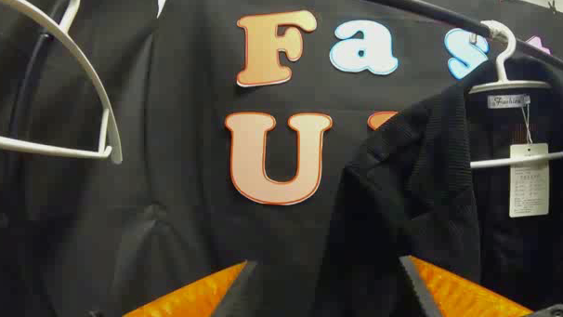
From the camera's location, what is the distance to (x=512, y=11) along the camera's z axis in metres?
0.79

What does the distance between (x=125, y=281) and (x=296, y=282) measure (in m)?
0.54

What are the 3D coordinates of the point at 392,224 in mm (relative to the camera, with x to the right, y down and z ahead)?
(113, 81, 290)

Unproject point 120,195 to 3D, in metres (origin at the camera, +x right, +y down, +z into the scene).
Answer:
(-0.506, 0.142, 0.828)

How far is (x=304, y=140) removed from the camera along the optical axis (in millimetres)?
895

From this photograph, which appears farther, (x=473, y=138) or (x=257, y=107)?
(x=257, y=107)

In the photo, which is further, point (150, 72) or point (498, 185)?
point (150, 72)

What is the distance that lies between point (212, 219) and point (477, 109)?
867 mm

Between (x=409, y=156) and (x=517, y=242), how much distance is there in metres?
0.17

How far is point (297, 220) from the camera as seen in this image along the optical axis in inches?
35.37

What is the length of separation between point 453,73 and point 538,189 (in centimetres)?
74.6

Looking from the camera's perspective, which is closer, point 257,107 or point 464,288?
point 464,288

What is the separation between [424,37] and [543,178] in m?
0.82

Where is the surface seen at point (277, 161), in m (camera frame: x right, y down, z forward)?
(-0.013, 0.010, 0.914)

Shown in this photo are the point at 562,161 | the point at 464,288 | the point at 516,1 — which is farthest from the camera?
the point at 516,1

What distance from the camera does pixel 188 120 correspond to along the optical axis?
96.3 cm

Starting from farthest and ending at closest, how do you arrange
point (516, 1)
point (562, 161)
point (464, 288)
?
point (516, 1) → point (562, 161) → point (464, 288)

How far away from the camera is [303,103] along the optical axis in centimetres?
90.6

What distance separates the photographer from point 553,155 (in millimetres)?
215

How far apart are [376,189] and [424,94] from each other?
27.60 inches

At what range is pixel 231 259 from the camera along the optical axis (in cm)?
91.8

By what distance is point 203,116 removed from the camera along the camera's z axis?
97.0 centimetres

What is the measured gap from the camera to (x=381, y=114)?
87.1 cm
